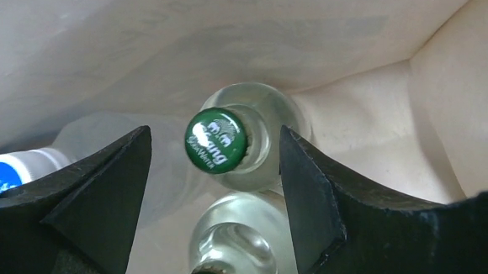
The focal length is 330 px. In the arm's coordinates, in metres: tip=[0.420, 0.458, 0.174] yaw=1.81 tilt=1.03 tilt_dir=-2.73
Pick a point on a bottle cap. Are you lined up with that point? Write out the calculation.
Bottle cap: at (6, 171)
Where the gripper would land if lowered straight down: (213, 134)
Gap right in the image: about -0.055 m
Gap up in the image: about -0.013 m
Image right, in the arm's axes = (cos(yaw), sin(yaw)) = (cos(1.81), sin(1.81)) = (-0.237, 0.972)
Image up, in the arm's axes = (-sin(yaw), cos(yaw)) = (-0.972, -0.237)
Move = gap right * image right + gap up * image up = -0.055 * (-0.237, 0.972) + (-0.013) * (-0.972, -0.237) = (0.026, -0.050) m
Target = tip + move = (0.420, 0.458) + (0.026, -0.050) = (0.446, 0.408) m
Length of the move = sqrt(0.026^2 + (-0.050)^2) = 0.056 m
Lined up (within 0.02 m)? 0.056 >= 0.02, so no
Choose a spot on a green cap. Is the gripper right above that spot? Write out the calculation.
Green cap: at (215, 134)
Where the gripper would land if lowered straight down: (213, 134)
Gap right in the image: about 0.007 m
Gap up in the image: about -0.001 m
Image right, in the arm's axes = (cos(yaw), sin(yaw)) = (cos(1.81), sin(1.81)) = (-0.237, 0.972)
Image up, in the arm's axes = (-sin(yaw), cos(yaw)) = (-0.972, -0.237)
Move = gap right * image right + gap up * image up = 0.007 * (-0.237, 0.972) + (-0.001) * (-0.972, -0.237) = (-0.001, 0.007) m
Target = tip + move = (0.420, 0.458) + (-0.001, 0.007) = (0.419, 0.465) m
Length of the move = sqrt((-0.001)^2 + 0.007^2) = 0.007 m
Lined up (within 0.02 m)? 0.007 < 0.02, so yes
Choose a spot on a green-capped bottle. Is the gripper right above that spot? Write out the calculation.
Green-capped bottle: at (232, 136)
Where the gripper would land if lowered straight down: (213, 134)
Gap right in the image: about 0.013 m
Gap up in the image: about -0.001 m
Image right, in the arm's axes = (cos(yaw), sin(yaw)) = (cos(1.81), sin(1.81)) = (-0.237, 0.972)
Image up, in the arm's axes = (-sin(yaw), cos(yaw)) = (-0.972, -0.237)
Move = gap right * image right + gap up * image up = 0.013 * (-0.237, 0.972) + (-0.001) * (-0.972, -0.237) = (-0.002, 0.013) m
Target = tip + move = (0.420, 0.458) + (-0.002, 0.013) = (0.418, 0.471) m
Length of the move = sqrt((-0.002)^2 + 0.013^2) = 0.013 m
Lined up (within 0.02 m)? 0.013 < 0.02, so yes
